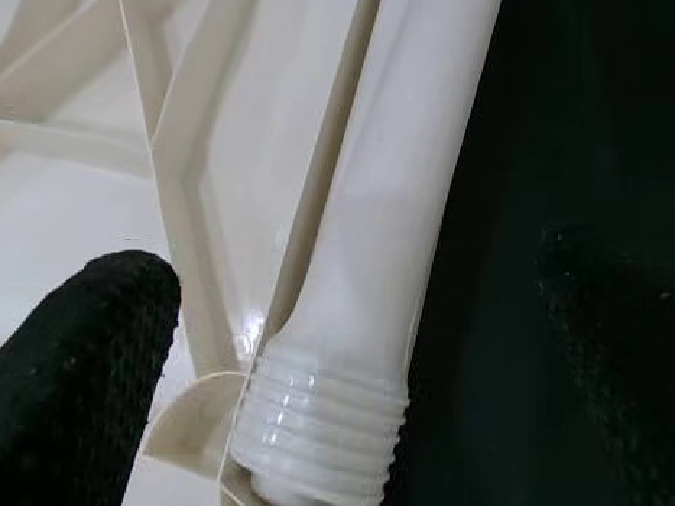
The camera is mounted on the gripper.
The distance between the camera and the point at (165, 262) comes out to nine centimetres.
The distance between the camera and the point at (99, 304) comes out to seven centimetres.
The distance between the camera and the point at (67, 334) comes out to seven centimetres.
The distance between the camera and the point at (116, 103) comes out to twenty-four centimetres.
